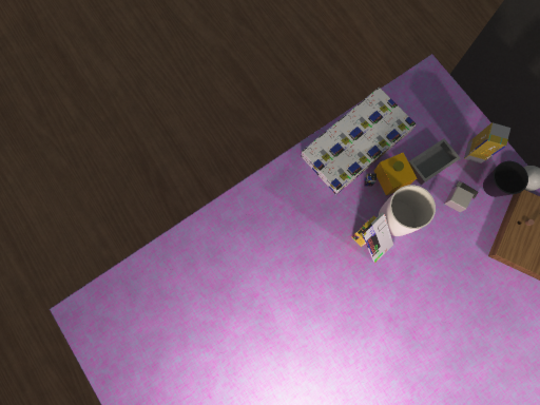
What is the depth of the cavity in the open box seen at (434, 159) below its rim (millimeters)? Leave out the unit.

26

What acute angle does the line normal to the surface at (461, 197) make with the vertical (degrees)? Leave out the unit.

1

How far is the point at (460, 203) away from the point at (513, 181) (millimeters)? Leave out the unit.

132

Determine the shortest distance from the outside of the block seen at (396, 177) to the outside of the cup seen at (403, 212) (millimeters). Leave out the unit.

12

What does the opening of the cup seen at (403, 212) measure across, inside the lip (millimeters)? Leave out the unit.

84

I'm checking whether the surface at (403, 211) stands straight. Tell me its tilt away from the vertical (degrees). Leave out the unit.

89

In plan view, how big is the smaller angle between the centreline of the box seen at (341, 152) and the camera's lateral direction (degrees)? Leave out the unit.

40

